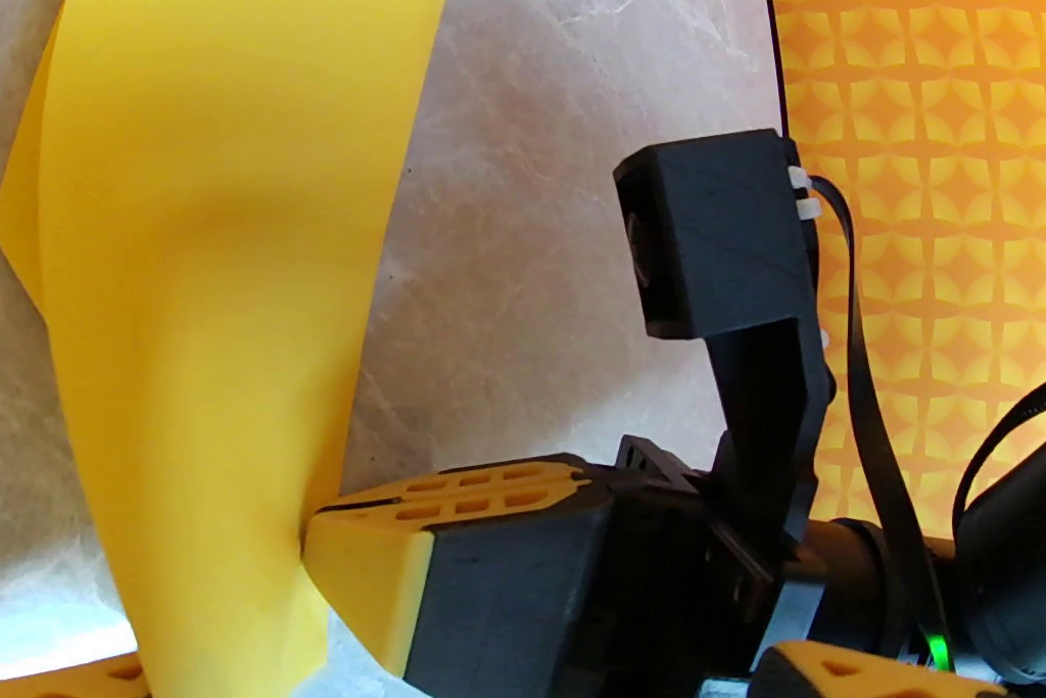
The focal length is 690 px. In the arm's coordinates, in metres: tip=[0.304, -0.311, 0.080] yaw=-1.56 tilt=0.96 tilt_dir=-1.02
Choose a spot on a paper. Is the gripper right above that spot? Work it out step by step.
Paper: pixel (193, 210)
Spot straight below the gripper: (199, 555)
Gap right in the image ~ 0.002 m
Gap up in the image ~ 0.070 m
Image right, in the arm's axes = (cos(yaw), sin(yaw)) = (cos(-1.56), sin(-1.56)) = (0.011, -1.000)
Image up, in the arm's axes = (-sin(yaw), cos(yaw)) = (1.000, 0.011)
Move = gap right * image right + gap up * image up = 0.002 * (0.011, -1.000) + 0.070 * (1.000, 0.011) = (0.070, -0.001) m
Goal = tip + move = (0.304, -0.311) + (0.070, -0.001) = (0.374, -0.312) m
Length of the move = sqrt(0.070**2 + (-0.001)**2) = 0.070 m
Lined up (within 0.02 m)? 0.070 >= 0.02, so no
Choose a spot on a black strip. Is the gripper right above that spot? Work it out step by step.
Black strip: pixel (901, 529)
Spot straight below the gripper: (199, 555)
Gap right in the image ~ 0.093 m
Gap up in the image ~ 0.001 m
Image right, in the arm's axes = (cos(yaw), sin(yaw)) = (cos(-1.56), sin(-1.56)) = (0.011, -1.000)
Image up, in the arm's axes = (-sin(yaw), cos(yaw)) = (1.000, 0.011)
Move = gap right * image right + gap up * image up = 0.093 * (0.011, -1.000) + 0.001 * (1.000, 0.011) = (0.002, -0.093) m
Goal = tip + move = (0.304, -0.311) + (0.002, -0.093) = (0.306, -0.404) m
Length of the move = sqrt(0.002**2 + (-0.093)**2) = 0.093 m
Lined up (within 0.02 m)? 0.093 >= 0.02, so no
